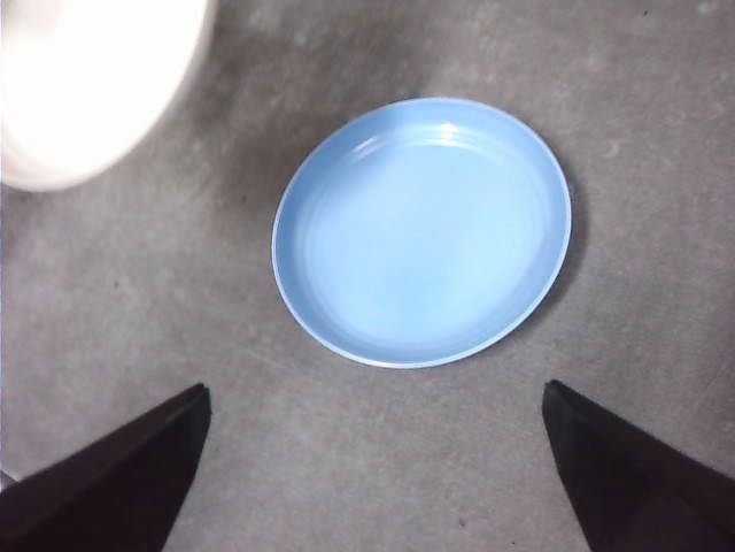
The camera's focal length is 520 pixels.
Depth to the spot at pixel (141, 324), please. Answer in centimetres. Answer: about 39 cm
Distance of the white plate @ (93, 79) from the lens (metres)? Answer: about 0.31 m
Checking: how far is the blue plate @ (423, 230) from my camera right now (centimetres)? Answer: about 36 cm
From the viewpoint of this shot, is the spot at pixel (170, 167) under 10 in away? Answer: no
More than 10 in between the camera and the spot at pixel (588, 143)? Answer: yes
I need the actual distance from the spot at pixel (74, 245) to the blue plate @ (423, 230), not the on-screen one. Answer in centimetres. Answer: about 30 cm
